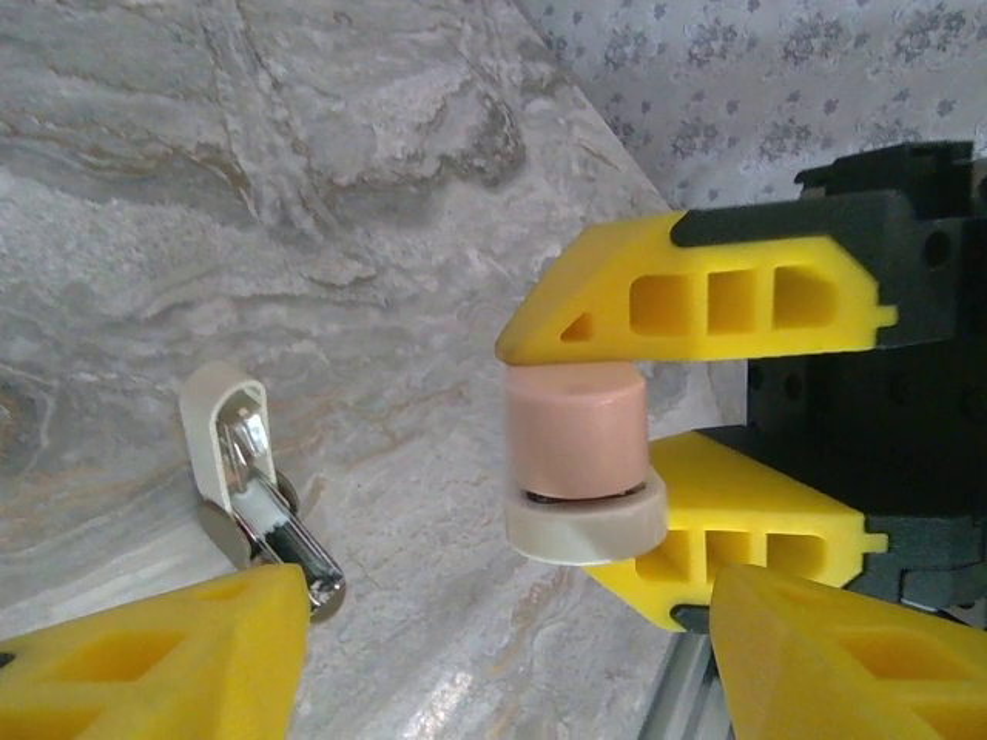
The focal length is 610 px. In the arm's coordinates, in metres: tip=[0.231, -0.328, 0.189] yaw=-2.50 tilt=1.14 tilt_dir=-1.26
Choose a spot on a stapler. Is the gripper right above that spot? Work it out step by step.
Stapler: at (255, 486)
Spot straight below the gripper: (225, 691)
Gap right in the picture: about -0.012 m (as if seen from straight overhead; perspective puts the point's pixel right of the landing spot)
Gap up in the picture: about 0.066 m
Picture right, in the arm's axes = (cos(yaw), sin(yaw)) = (cos(-2.50), sin(-2.50)) = (-0.801, -0.598)
Picture up, in the arm's axes = (-sin(yaw), cos(yaw)) = (0.598, -0.801)
Move = gap right * picture right + gap up * picture up = -0.012 * (-0.801, -0.598) + 0.066 * (0.598, -0.801) = (0.049, -0.046) m
New position = tip + move = (0.231, -0.328) + (0.049, -0.046) = (0.280, -0.374) m
Distance to move = sqrt(0.049^2 + (-0.046)^2) = 0.067 m
Lined up (within 0.02 m)? 0.067 >= 0.02, so no
